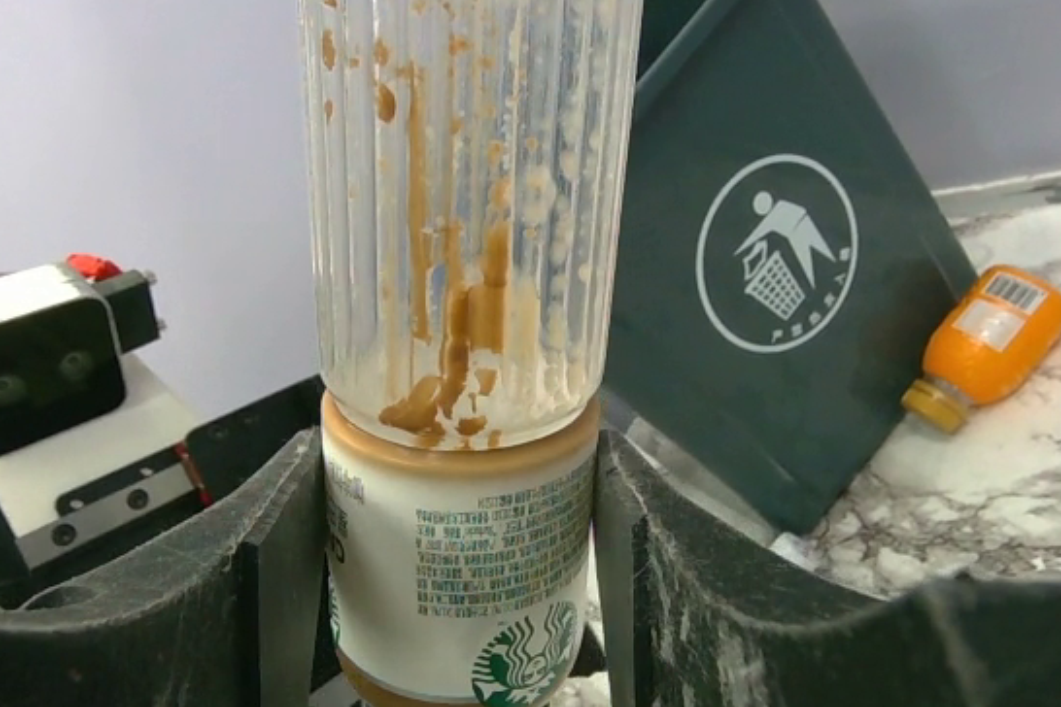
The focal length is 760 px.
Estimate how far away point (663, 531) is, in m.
0.095
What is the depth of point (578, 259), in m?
0.112
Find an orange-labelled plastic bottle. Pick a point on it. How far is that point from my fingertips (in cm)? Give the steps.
Where the fingertips would meet: at (471, 451), depth ≈ 14.9 cm
Orange-labelled plastic bottle: at (997, 335), depth ≈ 51.0 cm
Forward = object depth - fingertip depth = 51.0 - 14.9 = 36.1 cm
Right of the fingertips ≈ 34.2 cm
Down from the fingertips ≈ -3.0 cm
Straight-line distance = √(forward² + right² + down²) = √(36.1² + 34.2² + (-3.0)²) = 49.8 cm
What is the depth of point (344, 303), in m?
0.113
